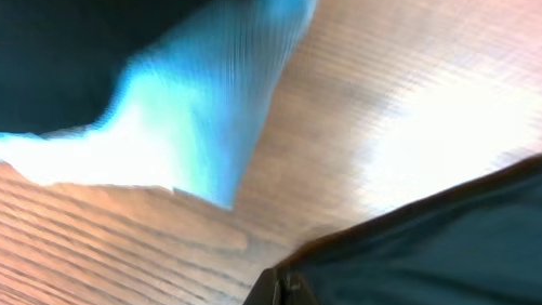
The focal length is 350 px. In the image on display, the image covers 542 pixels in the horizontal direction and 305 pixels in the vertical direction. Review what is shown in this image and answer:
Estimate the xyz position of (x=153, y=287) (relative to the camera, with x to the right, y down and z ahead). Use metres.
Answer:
(-0.064, 0.073, 0.190)

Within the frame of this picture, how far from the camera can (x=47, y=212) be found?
0.644ft

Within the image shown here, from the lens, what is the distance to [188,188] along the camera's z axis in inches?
7.15

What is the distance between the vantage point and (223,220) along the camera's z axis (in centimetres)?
18.3

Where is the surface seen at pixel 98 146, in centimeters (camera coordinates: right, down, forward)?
(-8.7, -0.3, 18.1)

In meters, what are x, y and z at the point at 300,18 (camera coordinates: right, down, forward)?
(0.014, -0.064, 0.169)

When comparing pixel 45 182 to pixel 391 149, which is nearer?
pixel 391 149

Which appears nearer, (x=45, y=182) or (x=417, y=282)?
(x=417, y=282)

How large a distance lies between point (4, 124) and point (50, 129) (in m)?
0.02

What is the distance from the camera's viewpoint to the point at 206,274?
18.6 cm

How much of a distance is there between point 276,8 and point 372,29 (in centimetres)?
4.7

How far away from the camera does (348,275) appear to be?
17.4cm

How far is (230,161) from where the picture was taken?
0.581 feet

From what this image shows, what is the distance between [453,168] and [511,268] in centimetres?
5.7

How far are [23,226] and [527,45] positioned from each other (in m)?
0.28

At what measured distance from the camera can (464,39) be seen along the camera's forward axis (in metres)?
0.16

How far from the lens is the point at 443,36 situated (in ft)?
0.53

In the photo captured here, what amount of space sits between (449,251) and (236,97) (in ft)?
0.42

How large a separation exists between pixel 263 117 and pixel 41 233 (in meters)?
0.14

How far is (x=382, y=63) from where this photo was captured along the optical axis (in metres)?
0.17

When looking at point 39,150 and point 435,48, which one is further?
point 39,150
